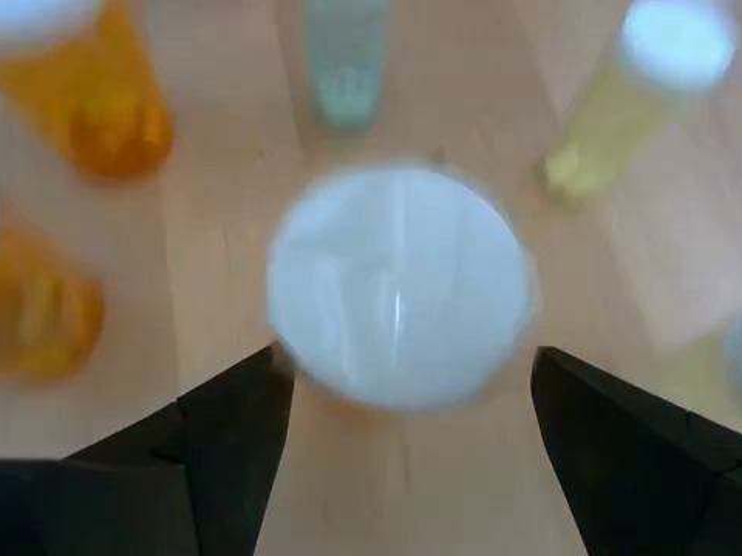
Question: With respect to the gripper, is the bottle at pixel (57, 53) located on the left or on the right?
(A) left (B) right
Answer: A

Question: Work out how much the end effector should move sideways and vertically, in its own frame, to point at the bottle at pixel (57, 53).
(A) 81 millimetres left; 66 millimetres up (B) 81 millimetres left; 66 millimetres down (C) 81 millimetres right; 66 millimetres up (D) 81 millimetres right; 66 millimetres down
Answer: A

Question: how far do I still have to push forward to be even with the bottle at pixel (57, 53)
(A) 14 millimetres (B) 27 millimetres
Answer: B

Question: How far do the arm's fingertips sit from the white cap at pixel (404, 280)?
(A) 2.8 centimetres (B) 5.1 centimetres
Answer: A

